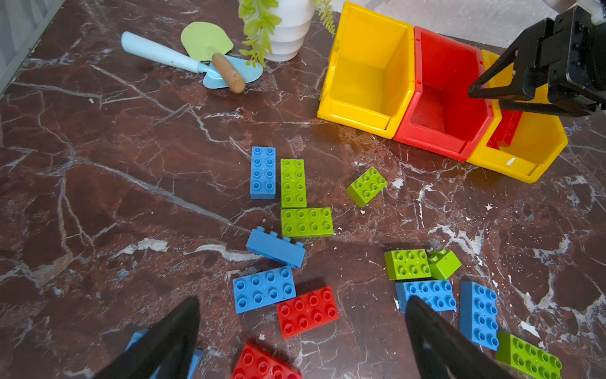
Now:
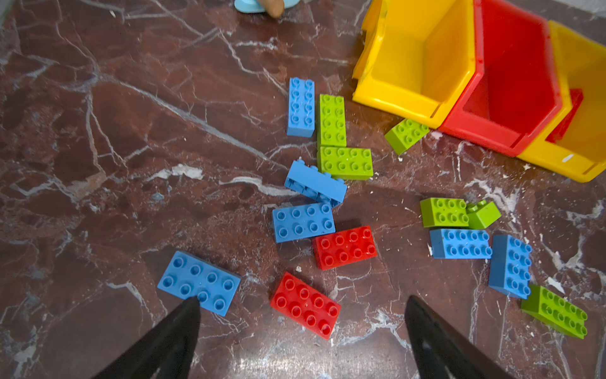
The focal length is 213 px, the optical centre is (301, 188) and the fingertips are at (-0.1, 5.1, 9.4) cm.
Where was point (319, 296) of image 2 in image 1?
[279, 369]
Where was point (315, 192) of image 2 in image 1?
[275, 258]
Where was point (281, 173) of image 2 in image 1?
[245, 237]
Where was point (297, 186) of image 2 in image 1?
[259, 251]
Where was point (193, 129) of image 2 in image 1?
[161, 202]
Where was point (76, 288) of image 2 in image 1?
out of view
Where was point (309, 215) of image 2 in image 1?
[269, 282]
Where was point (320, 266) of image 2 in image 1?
[281, 333]
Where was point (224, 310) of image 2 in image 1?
out of view
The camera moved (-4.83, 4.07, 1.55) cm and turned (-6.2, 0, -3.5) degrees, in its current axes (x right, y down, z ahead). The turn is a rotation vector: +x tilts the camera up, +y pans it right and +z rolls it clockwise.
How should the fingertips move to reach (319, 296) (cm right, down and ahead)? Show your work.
Same point in image 1: (279, 369)
Lens distortion: small
Corrected for the turn = (279, 369) rotated by (6.2, 0, 3.5) degrees = (271, 331)
Shift in x = 271 - 319 = -48 px
Pixels from centre = 271 - 301 = -30 px
Depth = (focal length * move right - pixels from centre * move ahead) / shift = (213 * (-4.83) - (-30) * 1.55) / (-48) = (-1028.79 - (-46.5)) / (-48) = -982.29 / (-48) = 20.5 cm
Right of the camera ≈ 1.7 cm
Down from the camera ≈ 9.8 cm
From the fingertips = (right, down, depth) - fingertips = (1.7, 9.8, 20.5) - (-0.1, 5.1, 9.4) = (1.8, 4.7, 11.1) cm
Between the fingers? no
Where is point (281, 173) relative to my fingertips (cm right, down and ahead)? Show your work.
Same point in image 1: (245, 237)
Lens distortion: small
Corrected for the turn = (245, 237) rotated by (6.2, 0, 3.5) degrees = (244, 210)
Shift in x = 244 - 281 = -37 px
Pixels from centre = 244 - 301 = -57 px
Depth = (focal length * move right - pixels from centre * move ahead) / shift = (213 * (-4.83) - (-57) * 1.55) / (-37) = (-1028.79 - (-88.35)) / (-37) = -940.44 / (-37) = 25.4 cm
Right of the camera = (x - centre x) * depth / focal length = (281 - 301) * 25.4 / 213 = -2.4 cm
Down from the camera = (y - centre y) * depth / focal length = (173 - 188) * 25.4 / 213 = -1.8 cm
From the fingertips = (right, down, depth) - fingertips = (-2.4, -1.8, 25.4) - (-0.1, 5.1, 9.4) = (-2.3, -6.9, 16.0) cm
Between the fingers? no
